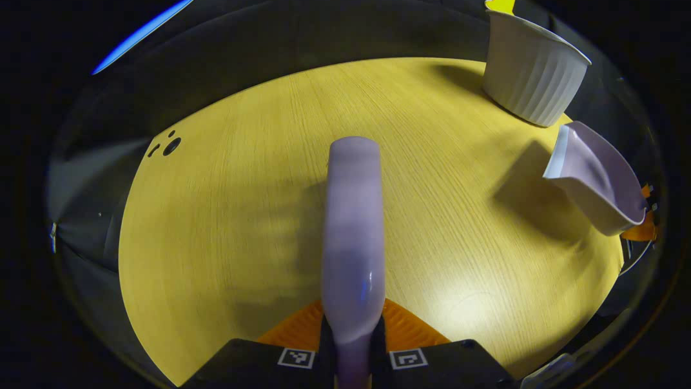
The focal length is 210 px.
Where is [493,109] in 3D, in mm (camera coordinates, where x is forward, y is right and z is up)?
(251, 243, 165)

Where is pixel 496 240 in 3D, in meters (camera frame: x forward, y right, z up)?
(0.152, 0.142, -0.048)

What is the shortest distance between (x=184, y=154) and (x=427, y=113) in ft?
1.203

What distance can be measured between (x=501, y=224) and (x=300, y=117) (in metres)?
0.274

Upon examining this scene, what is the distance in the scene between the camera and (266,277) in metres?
0.157

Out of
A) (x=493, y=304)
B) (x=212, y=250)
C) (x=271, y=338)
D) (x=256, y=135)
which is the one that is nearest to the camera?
(x=271, y=338)

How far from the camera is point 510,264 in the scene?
13.8 centimetres

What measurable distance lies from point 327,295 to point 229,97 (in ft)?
1.383

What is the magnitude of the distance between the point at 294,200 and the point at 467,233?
16.5 cm

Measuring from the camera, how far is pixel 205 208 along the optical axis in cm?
19.6

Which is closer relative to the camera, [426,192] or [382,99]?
[426,192]

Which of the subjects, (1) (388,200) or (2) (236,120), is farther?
(2) (236,120)

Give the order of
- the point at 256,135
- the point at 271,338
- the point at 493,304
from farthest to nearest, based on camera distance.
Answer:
the point at 256,135 > the point at 493,304 > the point at 271,338

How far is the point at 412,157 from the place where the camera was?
206 millimetres

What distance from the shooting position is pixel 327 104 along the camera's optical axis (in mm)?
260

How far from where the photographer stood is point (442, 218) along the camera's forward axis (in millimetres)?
170

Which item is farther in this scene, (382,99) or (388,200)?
(382,99)

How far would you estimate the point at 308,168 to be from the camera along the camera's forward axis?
0.208 meters

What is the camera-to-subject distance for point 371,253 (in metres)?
0.101

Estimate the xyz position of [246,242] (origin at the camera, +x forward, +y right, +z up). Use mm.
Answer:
(174, -94, -51)

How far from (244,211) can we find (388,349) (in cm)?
18.4

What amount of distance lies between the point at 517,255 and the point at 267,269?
0.782 feet

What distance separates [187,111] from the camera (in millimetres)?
306
